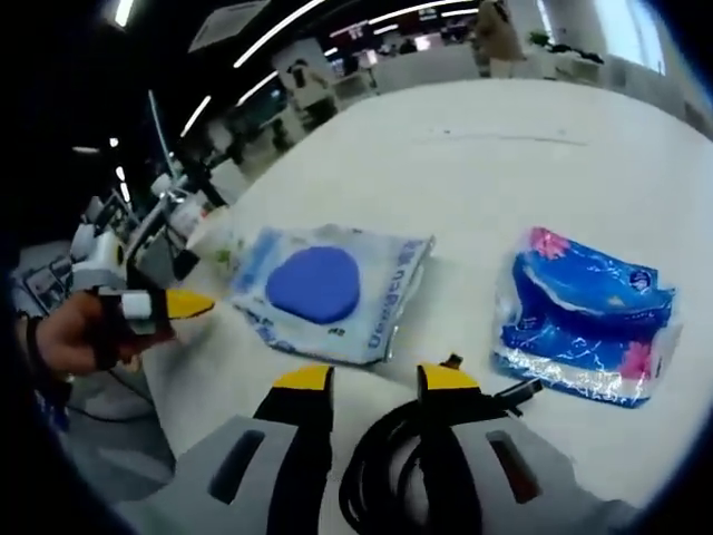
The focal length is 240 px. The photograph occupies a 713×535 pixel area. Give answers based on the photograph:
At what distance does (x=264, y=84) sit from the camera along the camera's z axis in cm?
306.7

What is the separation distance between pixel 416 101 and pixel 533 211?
0.555 m

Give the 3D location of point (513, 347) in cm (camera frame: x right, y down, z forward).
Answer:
(8.3, 4.8, 10.9)

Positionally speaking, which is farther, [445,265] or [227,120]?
[227,120]

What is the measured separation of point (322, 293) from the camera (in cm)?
18.8

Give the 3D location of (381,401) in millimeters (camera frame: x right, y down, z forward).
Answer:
(9, 85, 126)

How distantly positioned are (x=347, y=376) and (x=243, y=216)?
410 mm

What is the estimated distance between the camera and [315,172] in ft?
1.374

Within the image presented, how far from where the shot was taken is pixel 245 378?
0.567ft

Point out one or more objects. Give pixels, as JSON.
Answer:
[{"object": "blue tissue pack", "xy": [584, 313]}, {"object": "coiled black cable", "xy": [384, 474]}]

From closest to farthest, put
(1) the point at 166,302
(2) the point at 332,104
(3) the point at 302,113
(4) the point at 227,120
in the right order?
(1) the point at 166,302 → (2) the point at 332,104 → (3) the point at 302,113 → (4) the point at 227,120

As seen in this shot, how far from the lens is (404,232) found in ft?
0.703

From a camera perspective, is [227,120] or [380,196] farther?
[227,120]

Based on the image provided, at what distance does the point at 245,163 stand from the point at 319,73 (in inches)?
102.46

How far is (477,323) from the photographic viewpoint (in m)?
0.135

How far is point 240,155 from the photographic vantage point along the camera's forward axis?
3.908 metres

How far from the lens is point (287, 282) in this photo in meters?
0.214

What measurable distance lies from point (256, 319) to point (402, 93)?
88.6 centimetres
